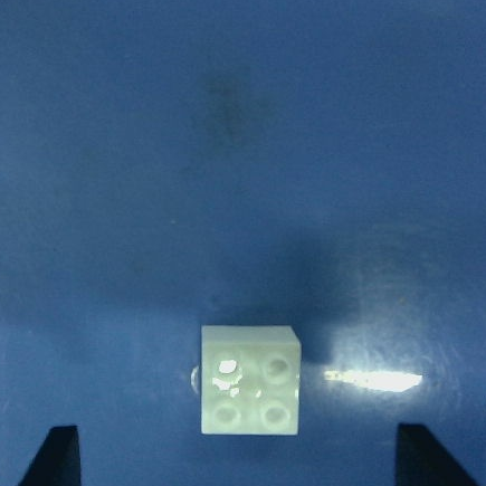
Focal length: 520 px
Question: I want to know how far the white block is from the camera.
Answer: About 17.6 centimeters from the camera.

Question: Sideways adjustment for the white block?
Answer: 0.4 centimeters right, approximately.

